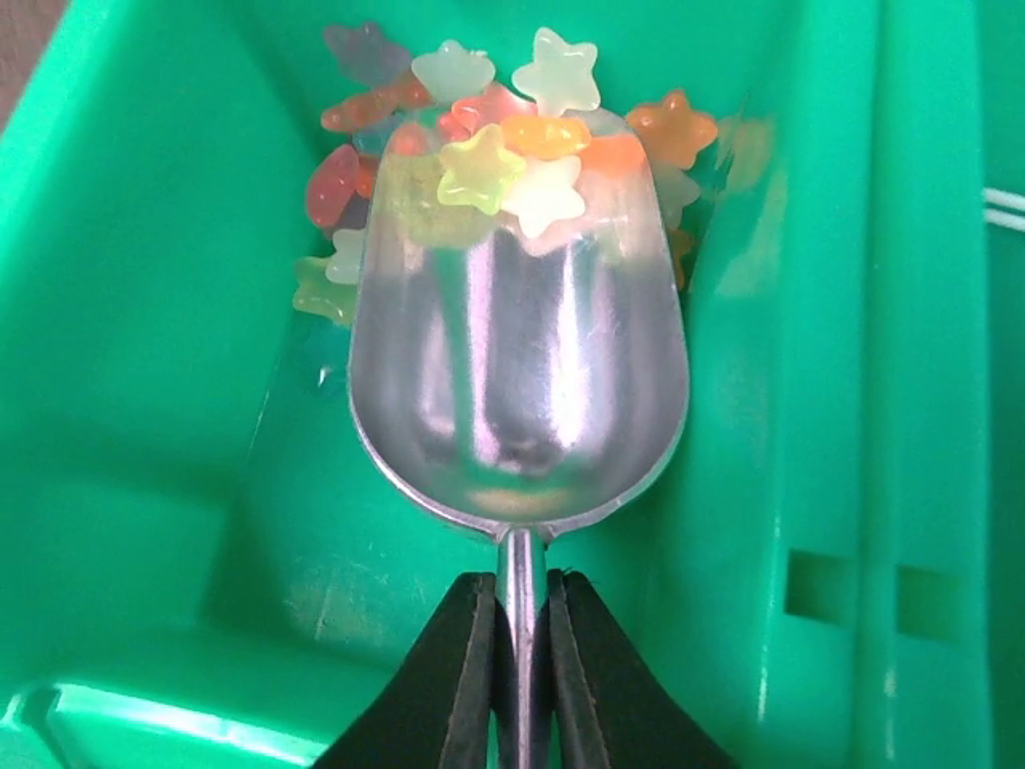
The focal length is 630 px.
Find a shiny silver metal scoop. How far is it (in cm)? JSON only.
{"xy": [521, 375], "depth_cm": 11.1}
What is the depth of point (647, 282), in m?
0.115
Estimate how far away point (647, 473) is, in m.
0.097
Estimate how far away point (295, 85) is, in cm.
14.8
